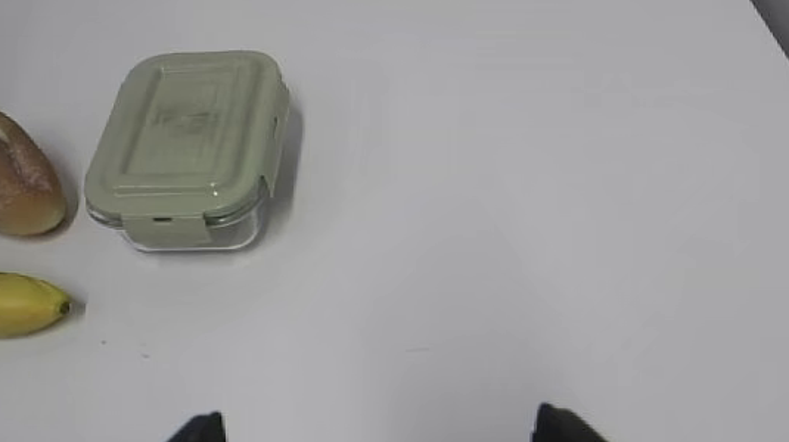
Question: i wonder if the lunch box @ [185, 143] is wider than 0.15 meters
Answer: No

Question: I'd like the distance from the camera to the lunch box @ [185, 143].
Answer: Roughly 41.8 centimeters from the viewpoint.

